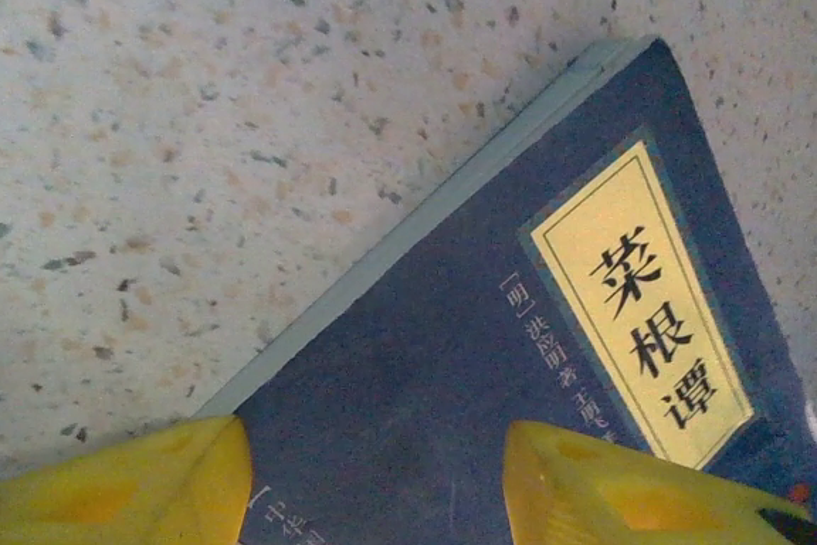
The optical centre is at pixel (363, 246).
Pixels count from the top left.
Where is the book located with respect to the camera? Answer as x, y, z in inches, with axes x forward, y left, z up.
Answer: (4.4, -1.7, -0.3)
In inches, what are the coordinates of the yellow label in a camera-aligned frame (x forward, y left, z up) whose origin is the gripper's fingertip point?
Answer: (0.8, -2.0, 1.3)
